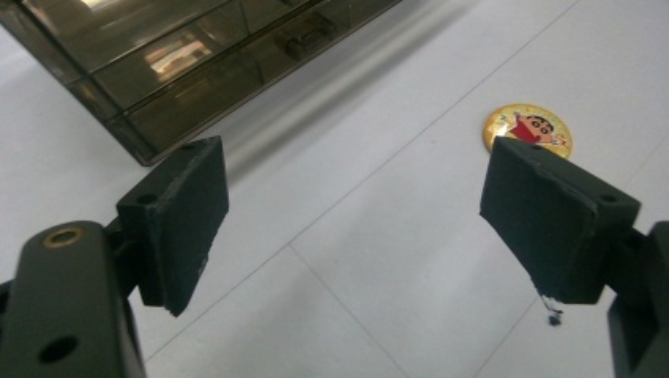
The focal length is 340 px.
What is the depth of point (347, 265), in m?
0.154
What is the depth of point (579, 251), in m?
0.070
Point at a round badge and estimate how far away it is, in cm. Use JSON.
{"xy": [521, 122], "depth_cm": 18.1}
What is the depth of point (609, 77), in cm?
20.3
